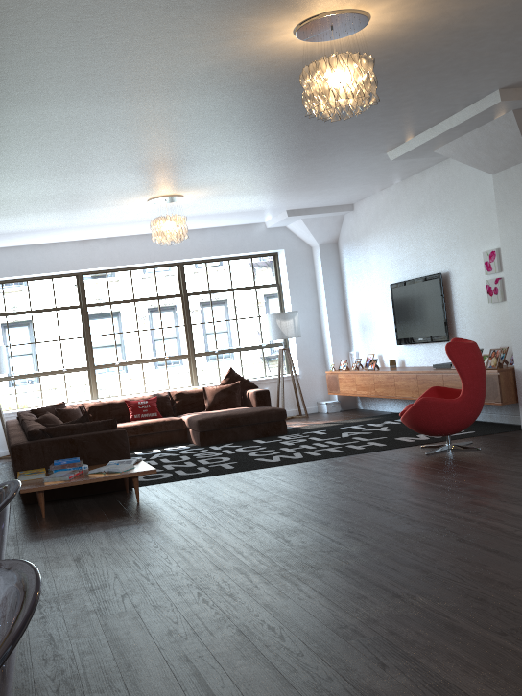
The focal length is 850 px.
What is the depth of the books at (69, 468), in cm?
745.7
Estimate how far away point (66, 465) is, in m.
7.441
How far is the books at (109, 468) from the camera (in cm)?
711.7
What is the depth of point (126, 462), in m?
7.468
